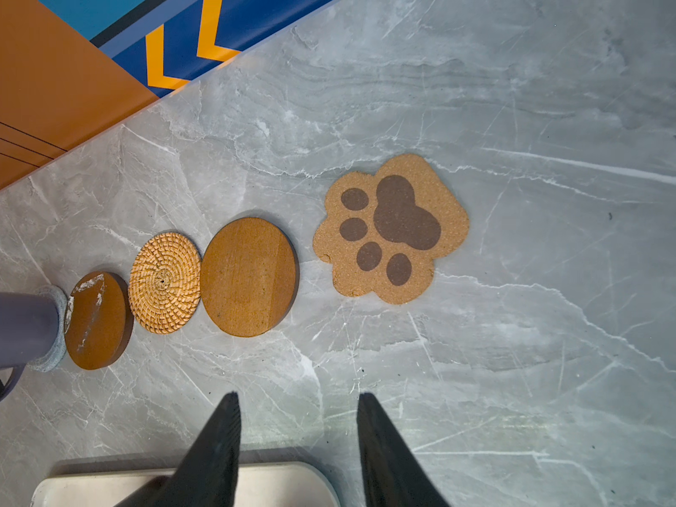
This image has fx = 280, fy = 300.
please estimate depth for the spot at pixel (345,335)
[cm]
25.3cm

What is the depth value of the grey-white woven coaster at (54,350) in cm?
32.9cm

depth check: the spot at pixel (191,246) beyond the spot at pixel (518,60)?
yes

Give me the depth of the spot at pixel (377,110). [cm]
27.4cm

Distance from the grey-white woven coaster at (54,350) to the spot at pixel (345,335) in cm?
38.4cm

For this image, determine the depth of the spot at pixel (600,193). [cm]
22.4cm

How far does the camera sit from the spot at pixel (607,174) in cm?
22.5cm

